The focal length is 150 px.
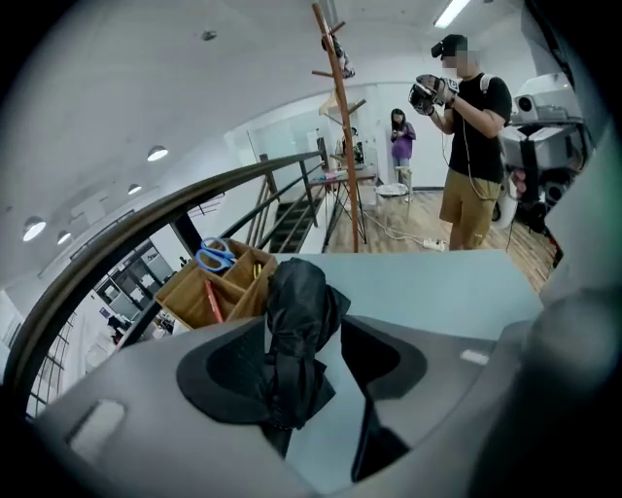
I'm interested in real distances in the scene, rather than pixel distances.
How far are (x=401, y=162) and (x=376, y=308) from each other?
301.2cm

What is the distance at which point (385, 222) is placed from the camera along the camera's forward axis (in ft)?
5.90

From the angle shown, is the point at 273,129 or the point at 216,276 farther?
the point at 273,129

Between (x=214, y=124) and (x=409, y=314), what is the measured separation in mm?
4579

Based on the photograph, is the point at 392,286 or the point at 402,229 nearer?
the point at 392,286

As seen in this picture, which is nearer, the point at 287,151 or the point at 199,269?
the point at 199,269

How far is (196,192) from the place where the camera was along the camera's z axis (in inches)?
15.84

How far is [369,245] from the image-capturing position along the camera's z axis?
1.55 meters

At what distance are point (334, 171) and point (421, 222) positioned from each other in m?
1.33

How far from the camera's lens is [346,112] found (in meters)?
0.46

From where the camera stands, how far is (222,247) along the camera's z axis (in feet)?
0.98

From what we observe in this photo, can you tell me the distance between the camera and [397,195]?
146.7 centimetres

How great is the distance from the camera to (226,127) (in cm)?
268.1

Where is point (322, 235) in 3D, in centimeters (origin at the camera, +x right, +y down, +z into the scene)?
(17.0, -11.3, 172.4)

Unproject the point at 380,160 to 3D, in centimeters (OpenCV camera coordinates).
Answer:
(186.7, -217.1, 323.5)

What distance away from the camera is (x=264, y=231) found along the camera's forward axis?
121.41 inches

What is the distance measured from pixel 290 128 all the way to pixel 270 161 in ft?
13.60

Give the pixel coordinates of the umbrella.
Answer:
(295, 321)
